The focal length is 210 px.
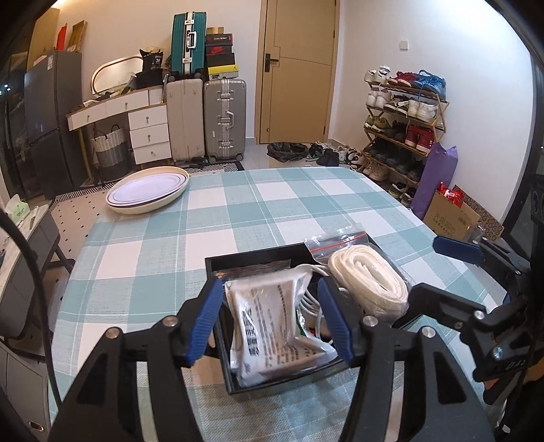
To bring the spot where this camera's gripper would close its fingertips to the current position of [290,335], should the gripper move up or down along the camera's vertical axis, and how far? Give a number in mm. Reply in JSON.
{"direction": "down", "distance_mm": 40}

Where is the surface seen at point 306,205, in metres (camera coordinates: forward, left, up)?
(0.403, -0.070, 0.040)

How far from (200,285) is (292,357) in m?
0.158

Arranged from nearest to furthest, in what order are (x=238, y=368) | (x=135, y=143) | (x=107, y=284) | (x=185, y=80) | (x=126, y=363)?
(x=126, y=363), (x=238, y=368), (x=107, y=284), (x=185, y=80), (x=135, y=143)

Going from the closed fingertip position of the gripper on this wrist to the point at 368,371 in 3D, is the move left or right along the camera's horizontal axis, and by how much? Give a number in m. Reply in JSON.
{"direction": "right", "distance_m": 0.030}

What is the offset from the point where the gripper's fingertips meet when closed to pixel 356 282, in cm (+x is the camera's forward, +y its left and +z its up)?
(2.1, -6.8, -0.9)

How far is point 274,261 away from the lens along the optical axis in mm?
202

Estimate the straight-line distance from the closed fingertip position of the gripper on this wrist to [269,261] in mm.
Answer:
69

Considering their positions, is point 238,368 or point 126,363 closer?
point 126,363

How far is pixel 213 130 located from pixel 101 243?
1.529 metres

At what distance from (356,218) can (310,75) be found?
225.9cm

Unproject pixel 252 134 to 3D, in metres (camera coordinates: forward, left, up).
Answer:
(2.153, 0.201, 1.018)

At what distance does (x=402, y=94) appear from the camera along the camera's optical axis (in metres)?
1.113

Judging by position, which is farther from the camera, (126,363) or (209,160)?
(209,160)

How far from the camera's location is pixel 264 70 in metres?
1.720

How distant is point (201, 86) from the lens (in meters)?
1.300

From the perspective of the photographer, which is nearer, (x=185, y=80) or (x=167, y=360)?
(x=167, y=360)

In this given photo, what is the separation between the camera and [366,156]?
5.234 feet

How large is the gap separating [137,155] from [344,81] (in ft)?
7.539

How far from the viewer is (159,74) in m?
1.173

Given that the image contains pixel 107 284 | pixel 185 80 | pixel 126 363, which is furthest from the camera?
pixel 185 80

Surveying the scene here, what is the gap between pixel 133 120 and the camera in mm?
1271

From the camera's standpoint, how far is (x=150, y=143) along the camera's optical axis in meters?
1.441

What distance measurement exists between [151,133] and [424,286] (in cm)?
186.3

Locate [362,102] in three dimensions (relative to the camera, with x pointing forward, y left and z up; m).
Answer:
(1.740, -0.946, 1.276)

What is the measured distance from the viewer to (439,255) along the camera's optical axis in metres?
0.300

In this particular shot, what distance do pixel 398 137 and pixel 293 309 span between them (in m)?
1.585
